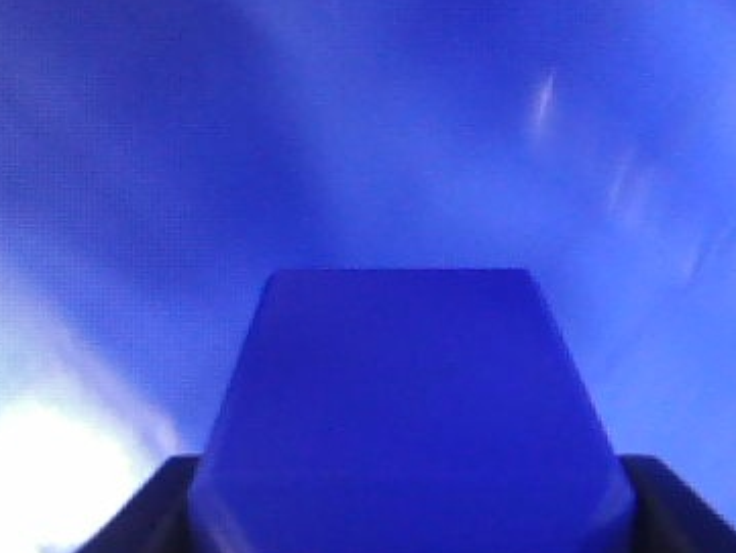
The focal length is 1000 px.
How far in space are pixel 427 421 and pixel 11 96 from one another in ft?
0.538

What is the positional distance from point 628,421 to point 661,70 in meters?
0.086

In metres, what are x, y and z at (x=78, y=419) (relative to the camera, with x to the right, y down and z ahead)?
(-0.064, 0.032, 0.229)

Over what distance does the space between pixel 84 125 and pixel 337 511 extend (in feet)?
0.534

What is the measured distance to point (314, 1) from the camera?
24.3cm

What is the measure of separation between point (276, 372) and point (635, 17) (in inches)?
6.56

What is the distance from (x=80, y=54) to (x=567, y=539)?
181 mm

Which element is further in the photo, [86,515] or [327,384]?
[86,515]

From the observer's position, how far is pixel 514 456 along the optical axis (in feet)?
0.346

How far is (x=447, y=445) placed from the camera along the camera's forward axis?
106 millimetres

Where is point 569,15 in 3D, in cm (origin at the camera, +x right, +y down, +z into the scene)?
(5.0, -6.4, 24.6)

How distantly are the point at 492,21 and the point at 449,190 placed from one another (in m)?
0.044

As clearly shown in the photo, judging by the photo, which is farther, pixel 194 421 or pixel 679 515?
pixel 194 421

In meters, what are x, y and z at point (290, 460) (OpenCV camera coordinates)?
(-0.008, 0.019, 0.105)

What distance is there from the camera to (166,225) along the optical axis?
0.235m

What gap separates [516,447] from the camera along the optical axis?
10.7 cm

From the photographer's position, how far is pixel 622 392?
23.7 cm

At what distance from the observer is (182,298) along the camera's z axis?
233mm

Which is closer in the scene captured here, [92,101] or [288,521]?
[288,521]

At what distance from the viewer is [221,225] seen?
0.235m

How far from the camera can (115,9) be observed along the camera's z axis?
24.0 cm
